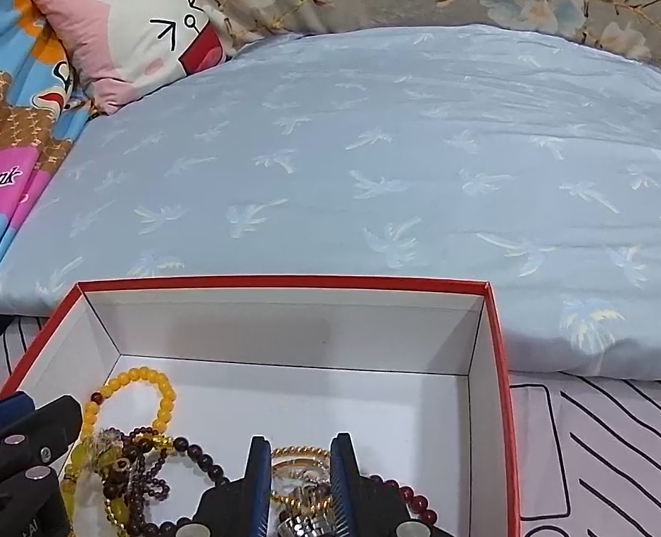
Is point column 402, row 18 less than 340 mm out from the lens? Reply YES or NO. NO
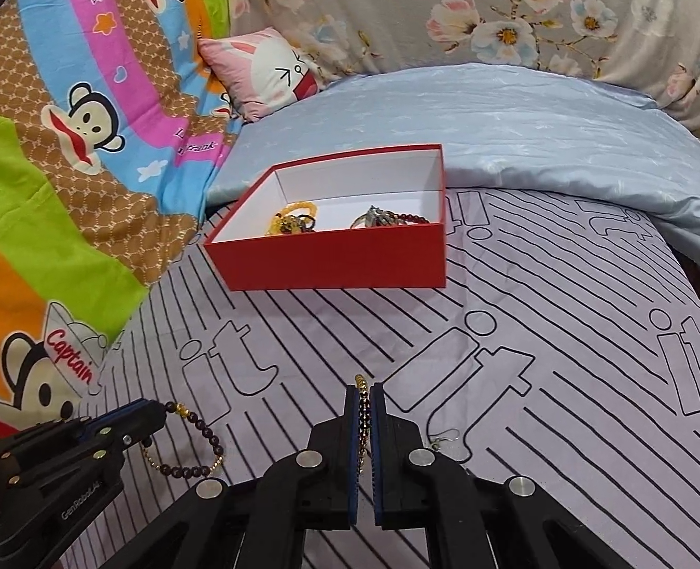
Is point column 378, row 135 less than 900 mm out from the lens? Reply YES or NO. YES
